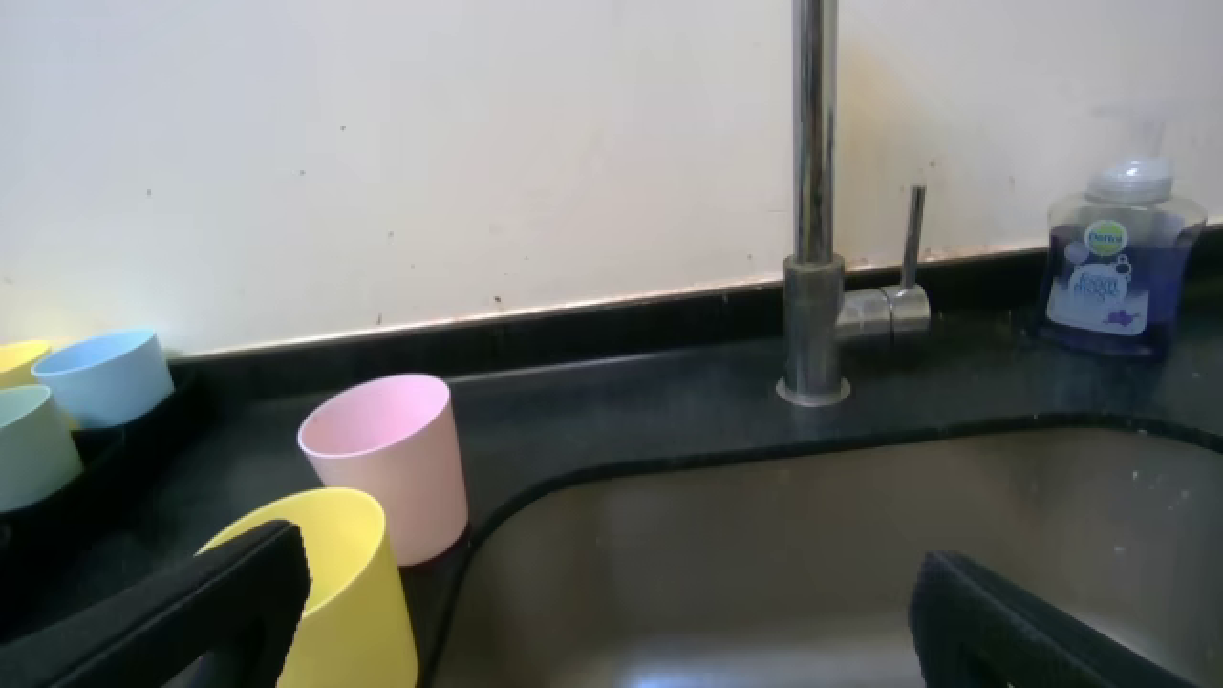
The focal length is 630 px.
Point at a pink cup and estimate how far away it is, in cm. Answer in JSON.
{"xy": [375, 457], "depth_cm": 29.7}
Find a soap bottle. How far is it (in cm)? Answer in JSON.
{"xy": [1122, 226], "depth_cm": 39.8}
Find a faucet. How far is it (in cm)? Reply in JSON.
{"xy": [834, 316], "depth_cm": 39.5}
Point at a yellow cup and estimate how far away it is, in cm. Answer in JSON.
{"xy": [354, 646], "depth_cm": 22.4}
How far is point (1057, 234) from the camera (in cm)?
43.3
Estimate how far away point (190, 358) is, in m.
0.535
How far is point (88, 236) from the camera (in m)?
0.495
